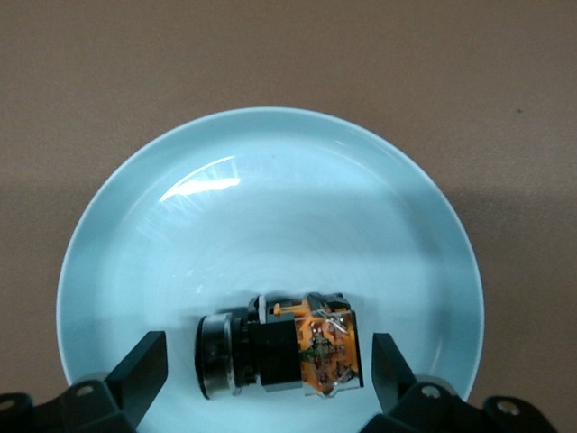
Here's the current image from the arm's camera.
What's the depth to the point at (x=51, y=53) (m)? Around 0.163m.
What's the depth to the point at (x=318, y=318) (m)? Around 0.141m.
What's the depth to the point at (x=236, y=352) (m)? Around 0.142m.
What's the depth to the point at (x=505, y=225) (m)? Around 0.169m.
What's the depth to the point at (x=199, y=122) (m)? Around 0.147m.
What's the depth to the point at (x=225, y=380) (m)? Around 0.140m.
